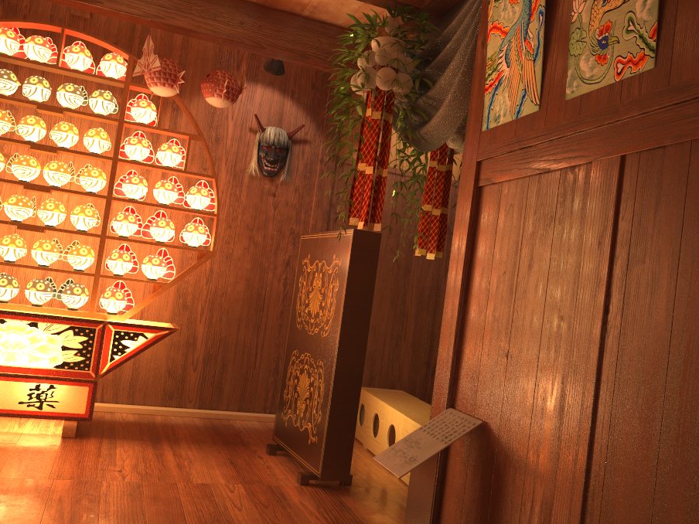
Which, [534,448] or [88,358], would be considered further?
[88,358]

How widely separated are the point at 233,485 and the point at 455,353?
1286mm

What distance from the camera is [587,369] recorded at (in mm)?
1851

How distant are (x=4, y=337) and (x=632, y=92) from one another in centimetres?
324

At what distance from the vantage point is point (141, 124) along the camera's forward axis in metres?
3.96

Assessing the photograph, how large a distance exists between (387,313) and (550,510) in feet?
10.5

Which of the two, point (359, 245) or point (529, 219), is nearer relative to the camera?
point (529, 219)

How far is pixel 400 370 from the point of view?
5132 millimetres

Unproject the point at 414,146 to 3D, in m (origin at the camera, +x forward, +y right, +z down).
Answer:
(3.48, 0.33, -0.59)

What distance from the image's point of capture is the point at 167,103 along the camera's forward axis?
462cm

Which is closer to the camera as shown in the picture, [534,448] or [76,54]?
[534,448]

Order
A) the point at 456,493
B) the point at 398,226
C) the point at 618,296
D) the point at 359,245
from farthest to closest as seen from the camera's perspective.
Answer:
the point at 398,226 → the point at 359,245 → the point at 456,493 → the point at 618,296

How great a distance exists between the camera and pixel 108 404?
4445 millimetres

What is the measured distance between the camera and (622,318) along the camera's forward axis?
5.77ft

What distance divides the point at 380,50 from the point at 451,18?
0.38 meters

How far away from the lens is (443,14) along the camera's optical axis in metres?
3.45

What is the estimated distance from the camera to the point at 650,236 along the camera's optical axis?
171cm

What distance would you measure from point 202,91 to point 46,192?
101 cm

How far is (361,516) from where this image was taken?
292cm

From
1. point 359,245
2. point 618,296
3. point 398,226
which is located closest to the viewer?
point 618,296

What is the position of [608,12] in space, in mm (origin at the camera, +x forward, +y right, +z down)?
(1932, 747, -719)

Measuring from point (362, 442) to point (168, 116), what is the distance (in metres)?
2.49

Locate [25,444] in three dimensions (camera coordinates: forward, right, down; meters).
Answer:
(3.44, -1.59, 0.89)
